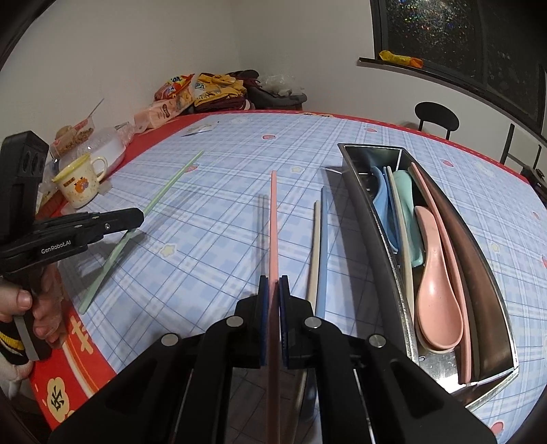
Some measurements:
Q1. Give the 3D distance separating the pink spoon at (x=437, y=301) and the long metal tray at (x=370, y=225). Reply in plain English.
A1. Looks like 3.1 inches.

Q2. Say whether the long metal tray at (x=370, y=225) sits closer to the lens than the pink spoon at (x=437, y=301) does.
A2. No

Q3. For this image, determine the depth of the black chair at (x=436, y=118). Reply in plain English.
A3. The black chair at (x=436, y=118) sits about 26.8 inches away.

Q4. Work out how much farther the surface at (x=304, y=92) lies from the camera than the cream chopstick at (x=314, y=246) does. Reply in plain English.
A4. My estimate is 35.2 inches.

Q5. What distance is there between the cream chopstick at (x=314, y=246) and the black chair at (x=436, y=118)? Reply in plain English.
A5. Somewhere around 41.8 inches.

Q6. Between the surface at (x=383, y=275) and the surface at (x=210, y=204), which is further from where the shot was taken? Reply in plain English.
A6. Probably the surface at (x=210, y=204).

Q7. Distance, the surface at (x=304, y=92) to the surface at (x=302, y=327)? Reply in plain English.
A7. Approximately 52.2 inches.

